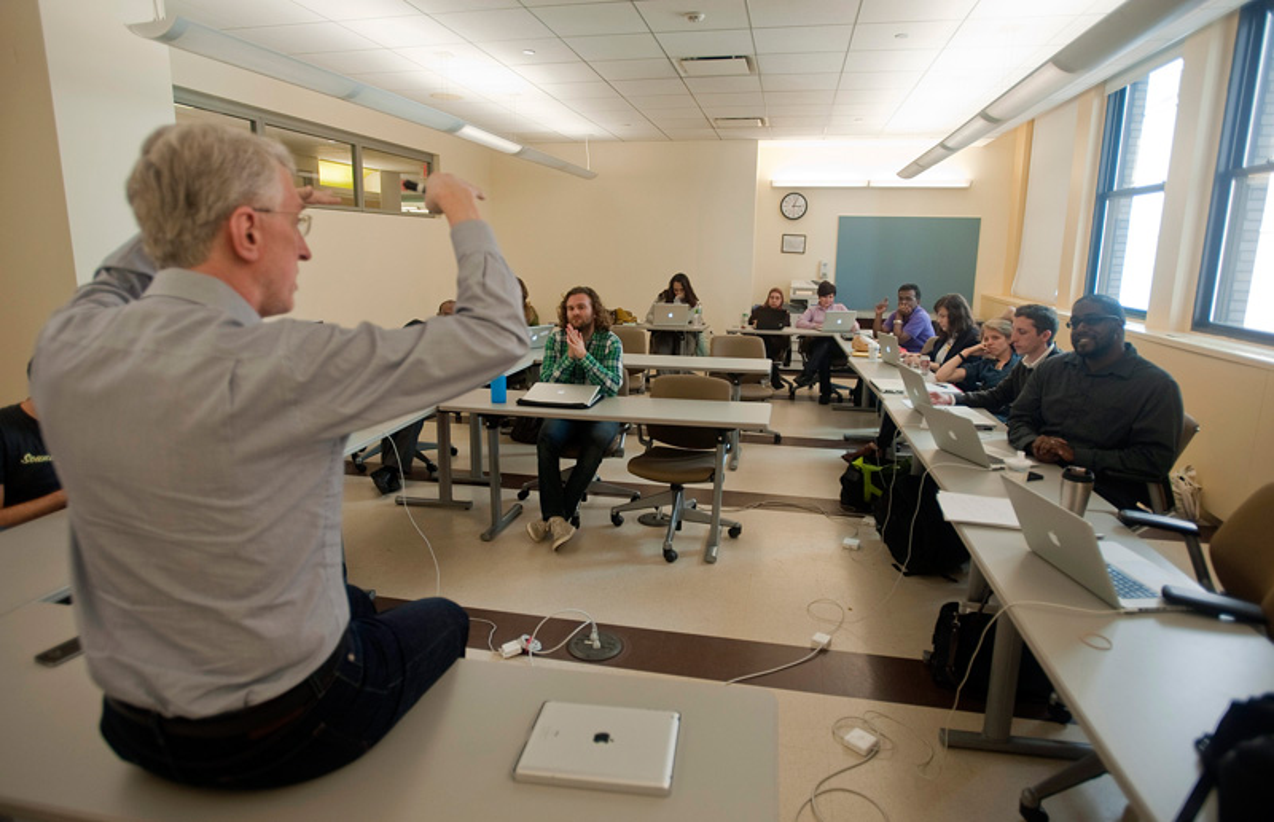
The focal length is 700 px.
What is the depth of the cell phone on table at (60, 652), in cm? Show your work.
Endpoints: (35, 663), (80, 642)
Real size ≈ 10.2 cm
Size in pixels = √((80 − 35)² + (663 − 642)²) = 50 px
Depth = focal length × real size / size in pixels = 700 × 10.2 / 50 = 142.8 cm
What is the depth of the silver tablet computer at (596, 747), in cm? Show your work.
Endpoints: (525, 742), (676, 756)
Real size ≈ 25.9 cm
Size in pixels = √((676 − 525)² + (756 − 742)²) = 152 px
Depth = focal length × real size / size in pixels = 700 × 25.9 / 152 = 119.3 cm
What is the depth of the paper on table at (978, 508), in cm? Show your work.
Endpoints: (938, 506), (1016, 514)
Real size ≈ 24.3 cm
Size in pixels = √((1016 − 938)² + (514 − 506)²) = 78 px
Depth = focal length × real size / size in pixels = 700 × 24.3 / 78 = 218.1 cm
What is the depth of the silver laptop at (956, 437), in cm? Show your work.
Endpoints: (923, 417), (1003, 461)
Real size ≈ 36.5 cm
Size in pixels = √((1003 − 923)² + (461 − 417)²) = 91 px
Depth = focal length × real size / size in pixels = 700 × 36.5 / 91 = 280.8 cm
